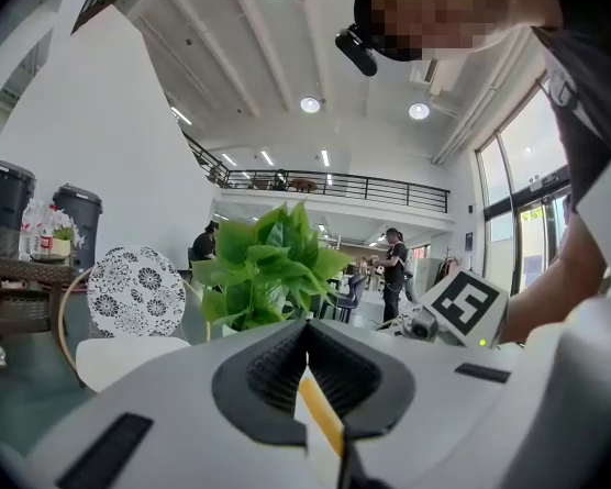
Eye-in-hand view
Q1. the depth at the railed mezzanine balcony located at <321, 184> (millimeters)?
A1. That's 5397 millimeters.

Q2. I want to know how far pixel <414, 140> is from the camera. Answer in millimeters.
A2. Depth: 4416 millimeters.

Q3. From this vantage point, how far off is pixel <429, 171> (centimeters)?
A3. It's roughly 439.3 centimeters from the lens.

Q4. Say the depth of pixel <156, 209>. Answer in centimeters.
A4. Roughly 222.2 centimeters from the viewpoint.

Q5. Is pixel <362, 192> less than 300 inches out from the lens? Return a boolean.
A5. true

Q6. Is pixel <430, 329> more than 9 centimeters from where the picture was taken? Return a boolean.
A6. true

